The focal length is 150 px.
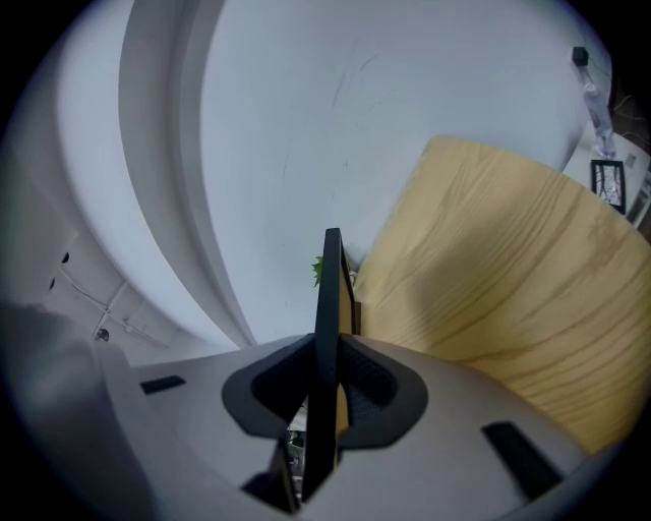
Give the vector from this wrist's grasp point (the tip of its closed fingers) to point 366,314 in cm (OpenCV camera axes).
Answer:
(11.2, 9.3, 28.8)

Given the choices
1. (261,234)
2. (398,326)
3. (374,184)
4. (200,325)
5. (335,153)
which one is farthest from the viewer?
(200,325)

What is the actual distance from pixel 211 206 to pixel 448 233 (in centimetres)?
67.8

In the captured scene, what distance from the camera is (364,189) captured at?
1.220ft

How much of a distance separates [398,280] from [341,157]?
0.309m

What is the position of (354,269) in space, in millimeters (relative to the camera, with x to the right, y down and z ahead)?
(103, 32, 582)

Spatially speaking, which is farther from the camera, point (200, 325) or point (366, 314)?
point (200, 325)

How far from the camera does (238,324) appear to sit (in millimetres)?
1455

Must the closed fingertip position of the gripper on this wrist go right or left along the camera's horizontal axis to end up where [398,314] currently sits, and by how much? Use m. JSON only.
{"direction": "right", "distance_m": 0.139}

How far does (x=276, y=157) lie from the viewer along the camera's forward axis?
1.105 ft

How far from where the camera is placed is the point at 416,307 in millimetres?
223

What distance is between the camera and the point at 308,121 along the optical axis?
0.272m

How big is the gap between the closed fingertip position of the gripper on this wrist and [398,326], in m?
0.211

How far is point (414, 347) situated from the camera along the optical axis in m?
0.197

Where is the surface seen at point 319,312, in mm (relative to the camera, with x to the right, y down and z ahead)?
(-6, 38, 108)

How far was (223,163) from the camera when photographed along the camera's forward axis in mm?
351

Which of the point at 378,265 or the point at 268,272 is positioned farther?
the point at 268,272

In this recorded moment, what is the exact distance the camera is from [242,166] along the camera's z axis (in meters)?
0.357

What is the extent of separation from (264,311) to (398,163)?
1.142 meters

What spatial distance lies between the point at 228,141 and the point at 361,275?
0.576m

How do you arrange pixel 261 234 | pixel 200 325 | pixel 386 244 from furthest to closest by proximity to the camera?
pixel 200 325 → pixel 261 234 → pixel 386 244

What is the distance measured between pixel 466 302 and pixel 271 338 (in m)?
1.892

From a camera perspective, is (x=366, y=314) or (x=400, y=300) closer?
(x=400, y=300)

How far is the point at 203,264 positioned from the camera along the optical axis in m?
0.732

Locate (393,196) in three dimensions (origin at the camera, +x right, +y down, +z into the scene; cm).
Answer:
(17.3, -16.9, 37.1)

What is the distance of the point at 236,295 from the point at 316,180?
933 mm

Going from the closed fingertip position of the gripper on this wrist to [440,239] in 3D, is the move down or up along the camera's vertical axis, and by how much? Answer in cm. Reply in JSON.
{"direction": "up", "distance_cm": 8.6}
